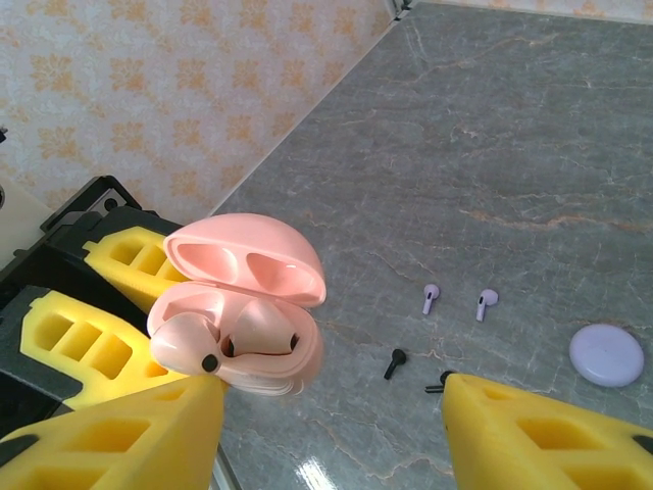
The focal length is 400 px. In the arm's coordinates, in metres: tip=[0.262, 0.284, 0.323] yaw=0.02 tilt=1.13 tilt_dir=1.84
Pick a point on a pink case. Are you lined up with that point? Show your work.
Pink case: pixel (255, 271)
Going straight down, the gripper lands at: (508, 482)
Gap right in the image ≈ -0.017 m
Gap up in the image ≈ 0.032 m
Image right, in the arm's axes = (cos(yaw), sin(yaw)) = (cos(0.02), sin(0.02)) = (1.000, 0.020)
Image up, in the arm's axes = (-sin(yaw), cos(yaw)) = (-0.020, 1.000)
Move = gap right · image right + gap up · image up = -0.017 · (1.000, 0.020) + 0.032 · (-0.020, 1.000) = (-0.018, 0.032) m
New position = tip + move = (0.262, 0.284) + (-0.018, 0.032) = (0.244, 0.316) m
Distance to move = √((-0.018)² + 0.032²) = 0.037 m
Lined up (within 0.02 m)? 0.037 ≥ 0.02, so no
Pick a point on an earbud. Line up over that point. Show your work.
Earbud: pixel (488, 298)
Going straight down, the gripper lands at: (508, 482)
Gap right in the image ≈ 0.020 m (measured in the arm's xy plane; from this camera angle, the point appears left of the landing spot)
Gap up in the image ≈ 0.154 m
Image right, in the arm's axes = (cos(yaw), sin(yaw)) = (cos(0.02), sin(0.02)) = (1.000, 0.020)
Image up, in the arm's axes = (-sin(yaw), cos(yaw)) = (-0.020, 1.000)
Move = gap right · image right + gap up · image up = 0.020 · (1.000, 0.020) + 0.154 · (-0.020, 1.000) = (0.017, 0.154) m
New position = tip + move = (0.262, 0.284) + (0.017, 0.154) = (0.279, 0.438) m
Distance to move = √(0.017² + 0.154²) = 0.155 m
Lined up before the move (within 0.02 m)? 0.155 ≥ 0.02, so no
